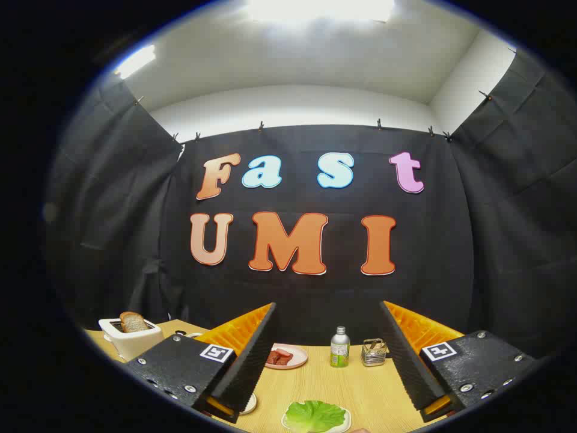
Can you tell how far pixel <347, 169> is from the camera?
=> 1.046 m
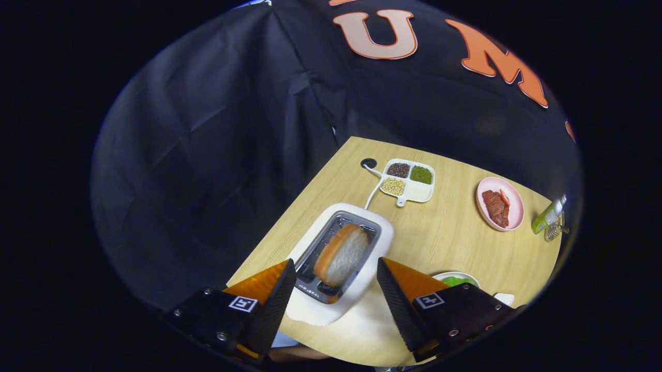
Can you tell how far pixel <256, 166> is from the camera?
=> 0.780 m
